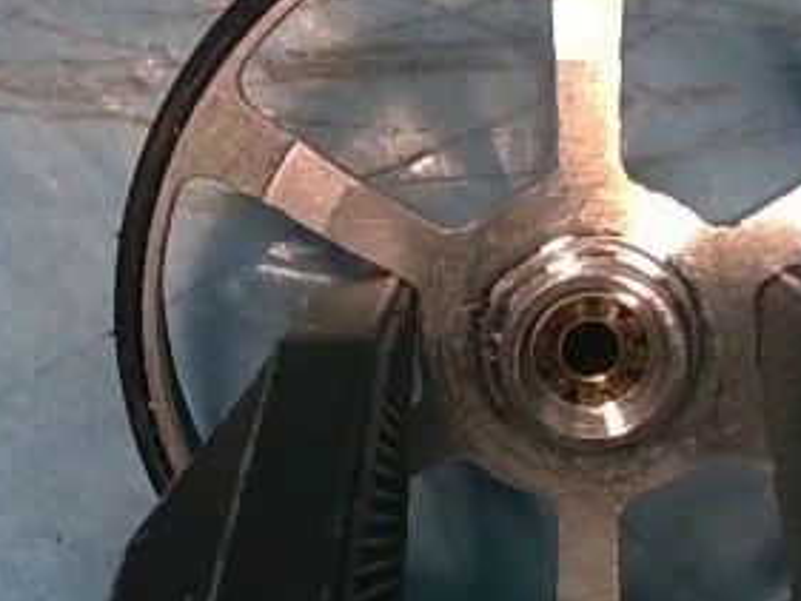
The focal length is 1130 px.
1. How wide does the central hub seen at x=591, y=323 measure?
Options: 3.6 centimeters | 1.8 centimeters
1.8 centimeters
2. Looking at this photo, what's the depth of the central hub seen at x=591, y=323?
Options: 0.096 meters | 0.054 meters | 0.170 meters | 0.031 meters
0.096 meters
